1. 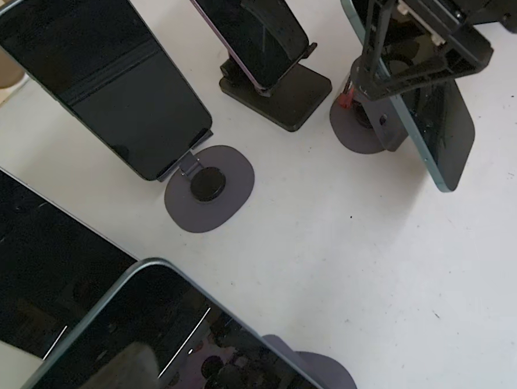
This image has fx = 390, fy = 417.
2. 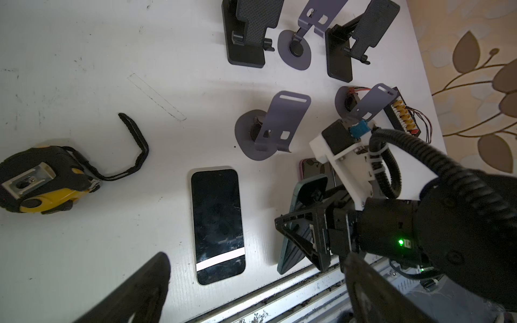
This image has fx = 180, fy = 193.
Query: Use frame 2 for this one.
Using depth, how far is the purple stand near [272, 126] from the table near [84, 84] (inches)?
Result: 9.8 inches
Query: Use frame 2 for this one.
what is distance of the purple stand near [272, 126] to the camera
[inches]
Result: 9.7 inches
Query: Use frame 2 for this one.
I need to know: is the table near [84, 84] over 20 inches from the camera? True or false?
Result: False
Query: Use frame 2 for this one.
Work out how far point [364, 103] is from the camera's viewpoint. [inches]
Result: 14.2 inches
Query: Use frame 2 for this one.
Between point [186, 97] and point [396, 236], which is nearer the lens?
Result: Point [396, 236]
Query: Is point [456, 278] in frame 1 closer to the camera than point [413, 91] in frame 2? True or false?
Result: True
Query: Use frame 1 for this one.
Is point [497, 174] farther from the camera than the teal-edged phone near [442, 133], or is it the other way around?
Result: Point [497, 174]
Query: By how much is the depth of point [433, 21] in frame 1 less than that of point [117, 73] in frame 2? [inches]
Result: 3.8 inches
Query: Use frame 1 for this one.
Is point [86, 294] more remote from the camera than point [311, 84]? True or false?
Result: False
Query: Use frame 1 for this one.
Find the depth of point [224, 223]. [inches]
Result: 14.6 inches
